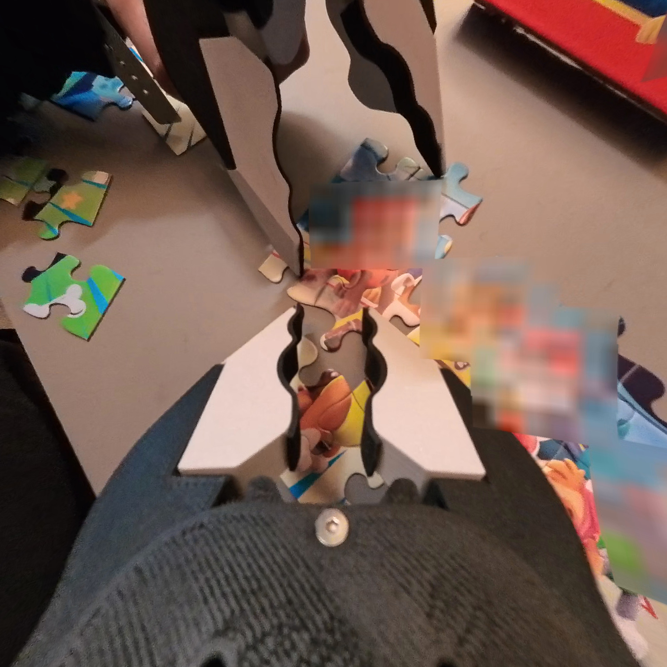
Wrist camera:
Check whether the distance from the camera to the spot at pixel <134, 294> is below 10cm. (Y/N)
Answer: N
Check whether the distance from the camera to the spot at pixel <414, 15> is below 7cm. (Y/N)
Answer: N
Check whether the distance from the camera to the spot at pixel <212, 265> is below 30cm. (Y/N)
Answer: Y
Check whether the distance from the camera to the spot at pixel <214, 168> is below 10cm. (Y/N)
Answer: N
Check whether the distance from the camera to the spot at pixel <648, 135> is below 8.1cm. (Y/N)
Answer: N
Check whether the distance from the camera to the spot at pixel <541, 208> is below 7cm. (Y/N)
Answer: N
